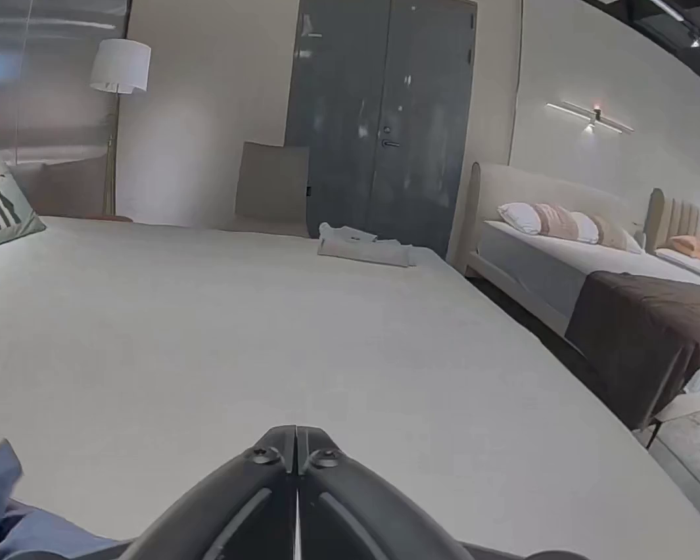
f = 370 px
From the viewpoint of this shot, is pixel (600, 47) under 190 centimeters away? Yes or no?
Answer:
No
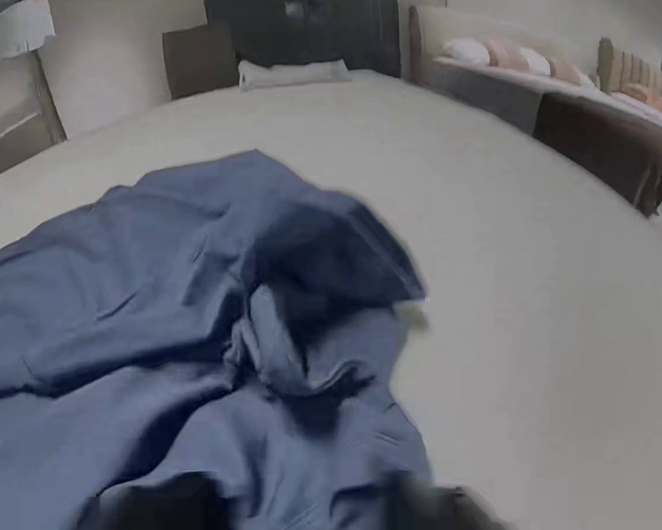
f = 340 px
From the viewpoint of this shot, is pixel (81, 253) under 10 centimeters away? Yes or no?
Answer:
No
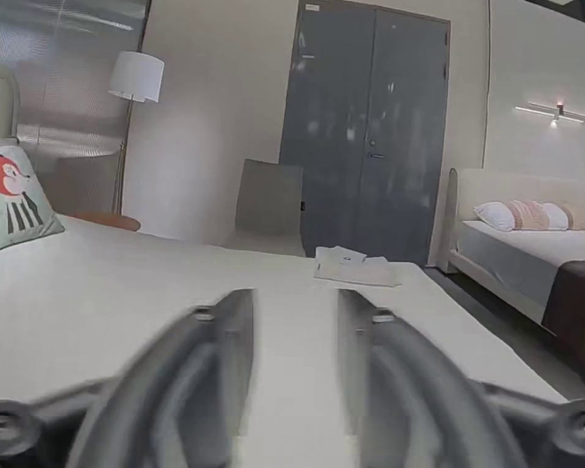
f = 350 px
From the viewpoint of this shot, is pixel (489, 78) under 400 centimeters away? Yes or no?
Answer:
Yes
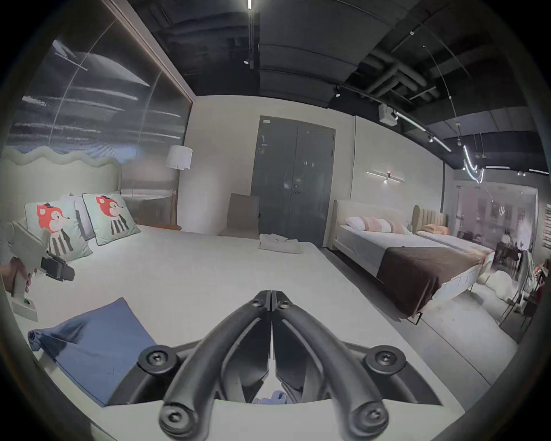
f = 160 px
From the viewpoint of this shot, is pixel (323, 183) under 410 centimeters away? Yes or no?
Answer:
Yes
